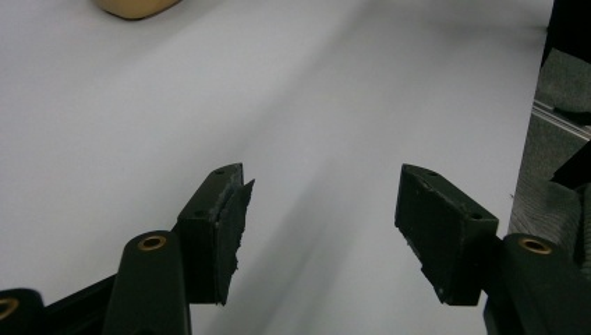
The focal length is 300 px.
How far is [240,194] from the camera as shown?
0.306 ft

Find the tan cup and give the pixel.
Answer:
[135,4]

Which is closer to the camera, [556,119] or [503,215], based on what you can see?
[503,215]

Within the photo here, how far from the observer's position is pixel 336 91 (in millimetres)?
233

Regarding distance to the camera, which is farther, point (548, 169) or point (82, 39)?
point (548, 169)

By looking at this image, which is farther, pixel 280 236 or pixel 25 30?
pixel 25 30

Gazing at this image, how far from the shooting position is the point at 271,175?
0.626ft

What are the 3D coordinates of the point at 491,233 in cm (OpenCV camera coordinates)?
(4.6, 1.5, 7.0)

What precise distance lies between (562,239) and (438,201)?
289mm

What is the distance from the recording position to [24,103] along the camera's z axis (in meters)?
0.192

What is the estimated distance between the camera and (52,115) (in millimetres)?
191

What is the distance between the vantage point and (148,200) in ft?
0.565

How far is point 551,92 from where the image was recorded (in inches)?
45.96

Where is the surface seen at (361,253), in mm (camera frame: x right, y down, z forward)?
(38, 49, 173)

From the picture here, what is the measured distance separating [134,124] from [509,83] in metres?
0.307

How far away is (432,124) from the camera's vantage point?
9.06 inches

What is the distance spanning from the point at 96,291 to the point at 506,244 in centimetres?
8.9

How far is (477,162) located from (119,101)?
0.834 feet
